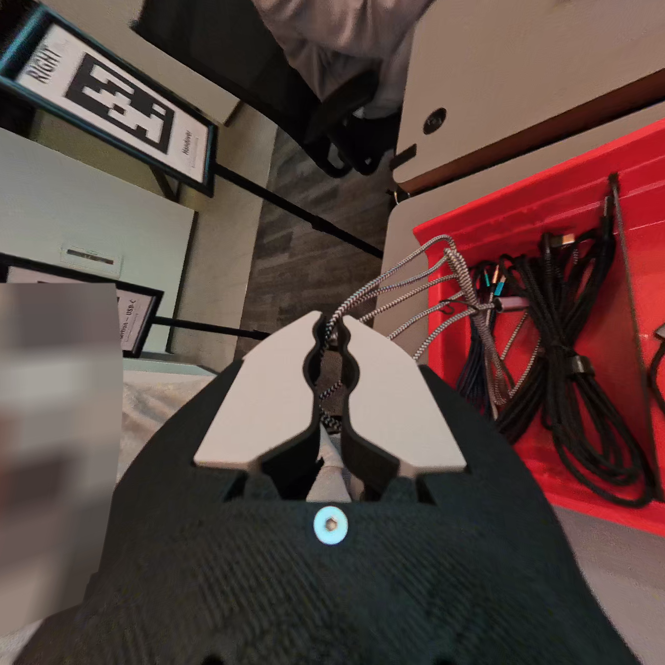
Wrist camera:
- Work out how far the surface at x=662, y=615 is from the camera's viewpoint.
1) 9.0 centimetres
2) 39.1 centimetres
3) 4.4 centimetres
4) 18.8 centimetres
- 4)
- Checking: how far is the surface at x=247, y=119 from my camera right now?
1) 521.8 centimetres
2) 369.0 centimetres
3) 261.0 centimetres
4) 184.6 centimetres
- 2)
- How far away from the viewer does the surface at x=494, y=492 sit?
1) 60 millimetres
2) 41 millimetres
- 1)
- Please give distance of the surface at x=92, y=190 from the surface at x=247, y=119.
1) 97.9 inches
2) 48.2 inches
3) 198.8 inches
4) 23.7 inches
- 1)
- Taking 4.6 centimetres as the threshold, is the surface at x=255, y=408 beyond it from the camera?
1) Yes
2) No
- 1)
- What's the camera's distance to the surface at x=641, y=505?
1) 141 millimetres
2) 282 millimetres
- 1)
